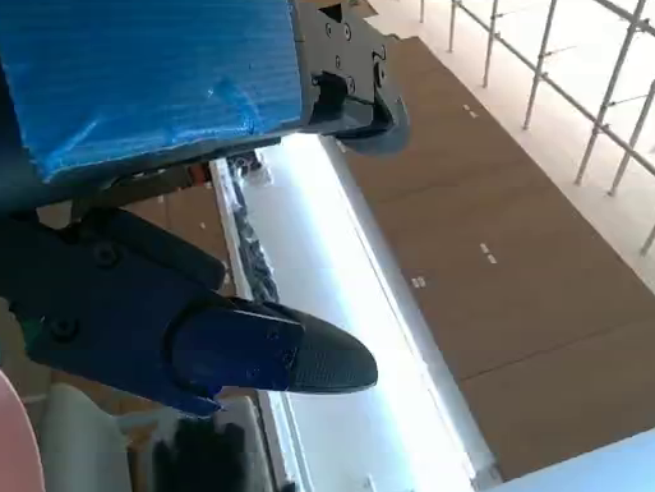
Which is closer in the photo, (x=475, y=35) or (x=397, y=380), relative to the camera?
(x=397, y=380)

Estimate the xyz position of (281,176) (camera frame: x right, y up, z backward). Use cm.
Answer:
(-30.9, 46.4, -335.1)

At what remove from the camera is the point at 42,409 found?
1.34 m

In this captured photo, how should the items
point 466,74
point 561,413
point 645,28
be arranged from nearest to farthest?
point 561,413 → point 645,28 → point 466,74

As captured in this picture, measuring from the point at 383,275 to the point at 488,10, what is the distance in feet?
8.62

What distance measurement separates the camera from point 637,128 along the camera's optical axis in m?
2.92

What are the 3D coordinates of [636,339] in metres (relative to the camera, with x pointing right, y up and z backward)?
(1.370, -0.412, -2.253)

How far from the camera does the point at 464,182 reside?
294.4 cm

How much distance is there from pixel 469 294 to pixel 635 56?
6.136ft

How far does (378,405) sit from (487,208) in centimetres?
123.1

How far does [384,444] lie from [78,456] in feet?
4.45

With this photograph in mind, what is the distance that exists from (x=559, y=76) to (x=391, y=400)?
256.1 centimetres

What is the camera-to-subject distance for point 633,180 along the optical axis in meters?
2.98

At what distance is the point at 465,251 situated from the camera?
266.1cm

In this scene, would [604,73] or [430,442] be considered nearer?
[430,442]

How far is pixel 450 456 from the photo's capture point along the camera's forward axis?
2.19 metres

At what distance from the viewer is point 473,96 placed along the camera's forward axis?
3.39 metres

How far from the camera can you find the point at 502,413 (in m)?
2.14

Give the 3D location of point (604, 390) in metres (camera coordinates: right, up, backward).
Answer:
(1.166, -0.607, -2.143)

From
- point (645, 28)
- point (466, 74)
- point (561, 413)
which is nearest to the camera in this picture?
point (561, 413)

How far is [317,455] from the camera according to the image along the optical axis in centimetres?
226.3

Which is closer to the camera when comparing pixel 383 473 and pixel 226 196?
pixel 383 473

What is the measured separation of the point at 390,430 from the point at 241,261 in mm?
1177
